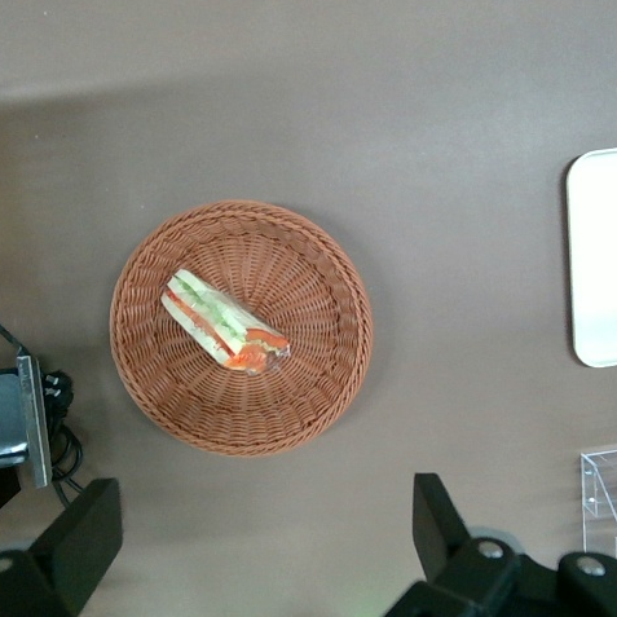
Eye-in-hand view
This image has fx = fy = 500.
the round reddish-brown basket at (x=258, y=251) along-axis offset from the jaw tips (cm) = 43.5
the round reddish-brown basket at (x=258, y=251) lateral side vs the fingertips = left
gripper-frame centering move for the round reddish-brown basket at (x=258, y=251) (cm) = 7.7 left / 5.3 up
